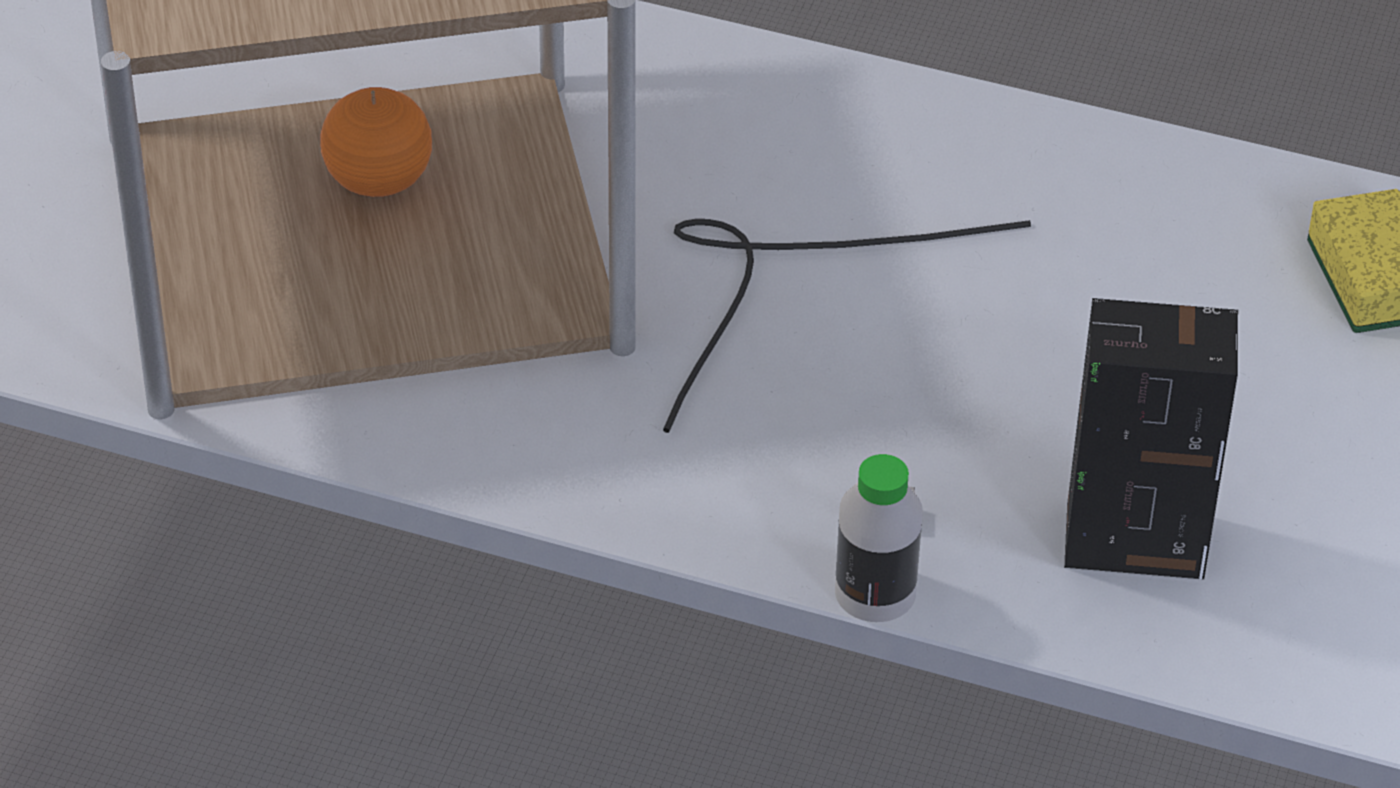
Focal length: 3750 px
| the sponge near x=1361, y=255 range from camera | 2.5 meters. |
| the box near x=1150, y=437 span across | 0.1 meters. |
| range the sponge near x=1361, y=255 to the bottle near x=878, y=542 | 0.4 meters. |
